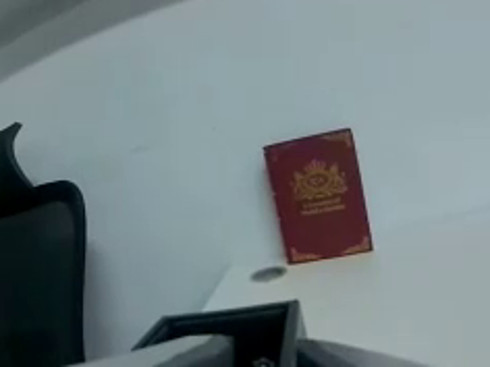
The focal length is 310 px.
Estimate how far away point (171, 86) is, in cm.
61.5
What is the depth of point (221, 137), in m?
0.614
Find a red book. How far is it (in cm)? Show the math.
Pixel: (320, 198)
Edge pixels: (274, 205), (362, 189)
Apparent span = √((362 - 274)² + (205 - 189)²) = 89 px
Real span ≈ 15.5 cm
Depth = focal length · real span / apparent span = 310 · 15.5 / 89 = 54.0 cm
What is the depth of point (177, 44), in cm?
60.6
